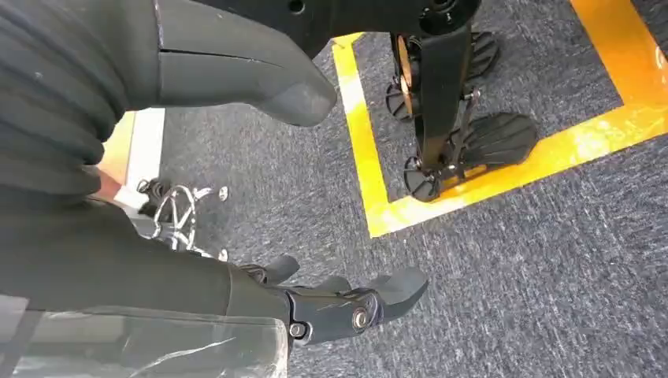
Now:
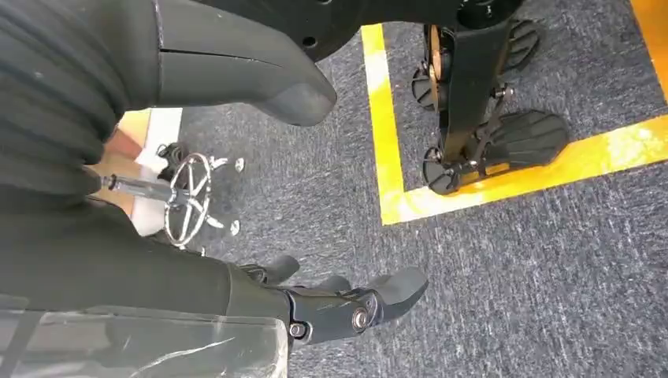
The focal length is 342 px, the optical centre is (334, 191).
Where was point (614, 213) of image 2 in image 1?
[588, 201]
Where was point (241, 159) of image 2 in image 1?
[225, 188]
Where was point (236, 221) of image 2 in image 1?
[224, 250]
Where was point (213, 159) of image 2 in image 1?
[196, 190]
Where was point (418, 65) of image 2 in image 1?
[390, 81]
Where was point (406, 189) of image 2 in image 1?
[390, 200]
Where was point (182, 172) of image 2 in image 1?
[165, 206]
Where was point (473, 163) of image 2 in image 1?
[451, 167]
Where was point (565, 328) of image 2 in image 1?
[558, 319]
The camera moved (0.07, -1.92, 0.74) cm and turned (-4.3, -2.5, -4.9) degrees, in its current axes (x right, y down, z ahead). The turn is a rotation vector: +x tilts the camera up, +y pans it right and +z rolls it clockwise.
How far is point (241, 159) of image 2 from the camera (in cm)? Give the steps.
Same point in image 1: (225, 188)
Lens distortion: small
With the camera's turn undone = (225, 188) rotated by (4.3, 2.5, 4.9) degrees = (243, 154)
Disparity in y = 154 - 159 = -5 px, too small to triangulate
Depth by eye ≈ 111.8 cm
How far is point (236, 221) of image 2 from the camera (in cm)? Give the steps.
Same point in image 1: (224, 250)
Lens distortion: small
With the camera's turn undone = (224, 250) rotated by (4.3, 2.5, 4.9) degrees = (238, 215)
Disparity in y = 215 - 221 = -6 px, too small to triangulate
Depth by eye ≈ 106.5 cm
